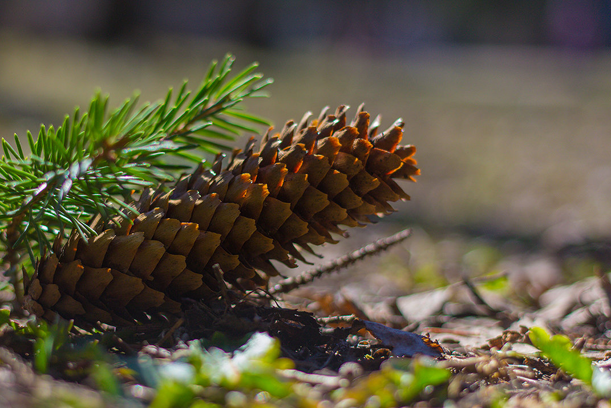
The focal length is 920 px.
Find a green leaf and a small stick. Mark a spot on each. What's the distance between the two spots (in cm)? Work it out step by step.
Green leaf: at (562, 354), depth ≈ 23.3 cm
Small stick: at (338, 263), depth ≈ 27.0 cm
Gap in the image plane ≈ 5.7 cm
Depth gap = 27.0 − 23.3 = 3.7 cm
Straight-line distance = √(gap in the image plane² + depth gap²) = √(5.7² + 3.7²) = 6.8 cm
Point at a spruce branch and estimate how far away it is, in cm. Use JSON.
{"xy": [107, 160], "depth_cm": 23.2}
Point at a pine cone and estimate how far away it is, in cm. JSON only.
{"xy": [227, 221], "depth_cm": 24.1}
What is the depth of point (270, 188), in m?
0.24
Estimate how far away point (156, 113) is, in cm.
25.5
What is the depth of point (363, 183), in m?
0.24
